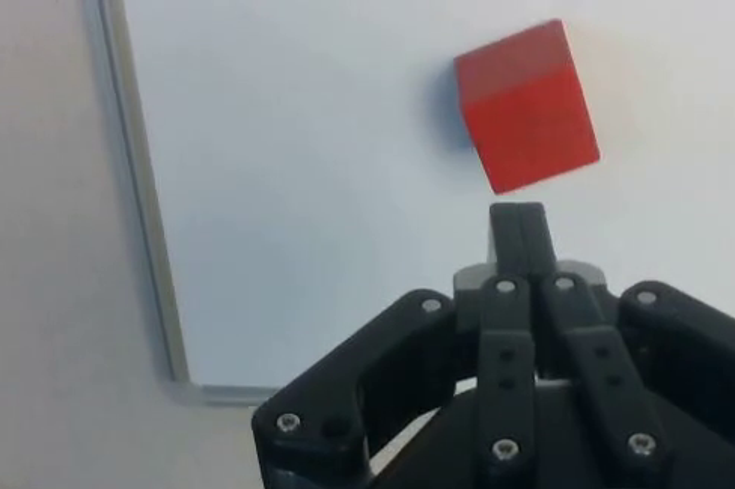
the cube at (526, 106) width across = 4.9 cm
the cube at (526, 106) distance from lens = 37.9 cm
